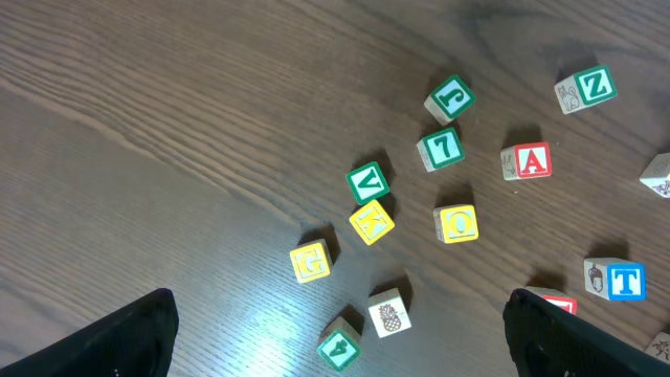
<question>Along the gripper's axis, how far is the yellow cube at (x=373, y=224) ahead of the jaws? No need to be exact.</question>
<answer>184 mm.</answer>
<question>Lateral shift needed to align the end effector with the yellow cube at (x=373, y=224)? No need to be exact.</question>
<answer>32 mm right.</answer>
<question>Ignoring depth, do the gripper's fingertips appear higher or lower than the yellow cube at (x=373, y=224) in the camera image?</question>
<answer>Lower.</answer>
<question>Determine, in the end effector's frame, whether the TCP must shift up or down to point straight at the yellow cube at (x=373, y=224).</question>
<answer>Down.</answer>
